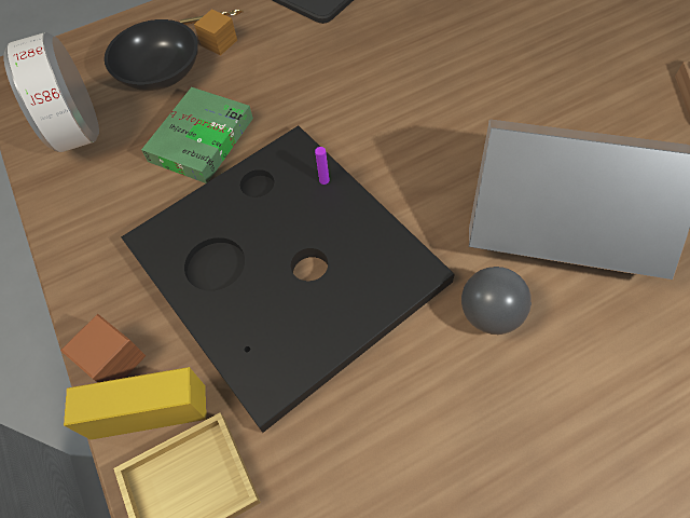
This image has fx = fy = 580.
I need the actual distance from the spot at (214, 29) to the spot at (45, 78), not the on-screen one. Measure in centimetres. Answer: 15
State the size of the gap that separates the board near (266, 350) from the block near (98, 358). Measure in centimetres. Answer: 3
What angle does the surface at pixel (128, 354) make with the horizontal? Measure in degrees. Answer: 90
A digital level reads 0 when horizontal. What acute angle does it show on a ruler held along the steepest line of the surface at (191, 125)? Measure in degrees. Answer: 0
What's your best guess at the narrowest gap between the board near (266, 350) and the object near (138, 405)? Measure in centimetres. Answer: 1
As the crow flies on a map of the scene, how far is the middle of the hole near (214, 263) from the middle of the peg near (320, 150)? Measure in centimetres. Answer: 10
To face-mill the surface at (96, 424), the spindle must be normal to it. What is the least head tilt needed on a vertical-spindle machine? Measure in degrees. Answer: 89
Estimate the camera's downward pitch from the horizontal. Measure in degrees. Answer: 60
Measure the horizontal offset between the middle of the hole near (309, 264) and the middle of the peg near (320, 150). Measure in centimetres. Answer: 7
